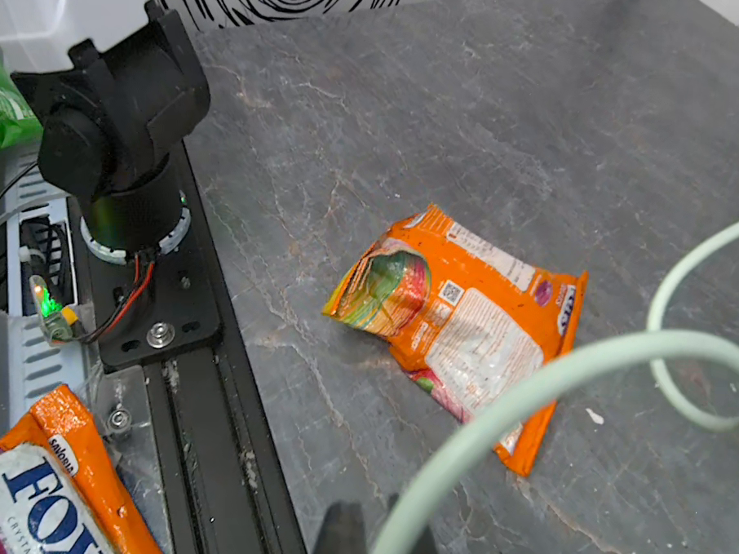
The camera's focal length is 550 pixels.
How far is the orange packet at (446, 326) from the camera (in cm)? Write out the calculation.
Actual size ≈ 9.2 cm
Opposite edges: (409, 374), (505, 252)
Size in the image = √((505 - 409)² + (374 - 252)²) = 155 px
Distance = focal length × actual size / size in the image = 550 × 9.2 / 155 = 32.6 cm
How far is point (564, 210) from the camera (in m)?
0.456
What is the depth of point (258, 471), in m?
0.302
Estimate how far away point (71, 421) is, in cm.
28.2
